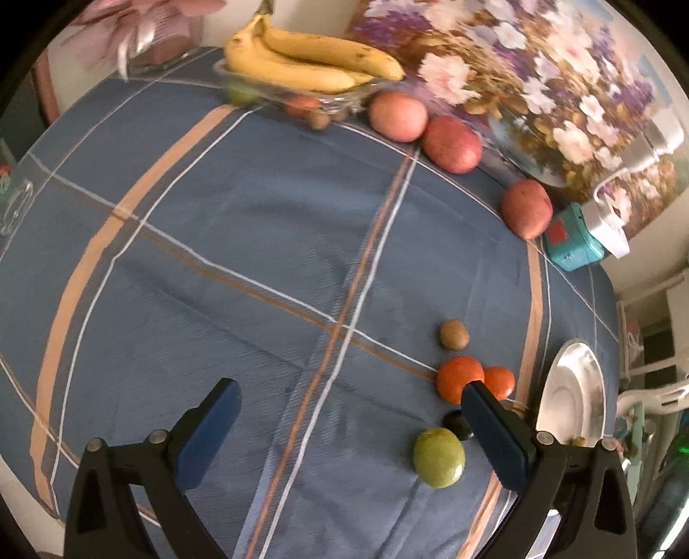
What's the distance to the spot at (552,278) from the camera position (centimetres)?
around 30.4 cm

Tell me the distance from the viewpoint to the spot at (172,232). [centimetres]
around 17.7 cm

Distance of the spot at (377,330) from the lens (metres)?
around 0.204 m

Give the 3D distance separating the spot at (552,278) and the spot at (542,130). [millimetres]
around 218 mm

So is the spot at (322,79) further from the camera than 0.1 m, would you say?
yes

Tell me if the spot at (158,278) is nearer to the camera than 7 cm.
no

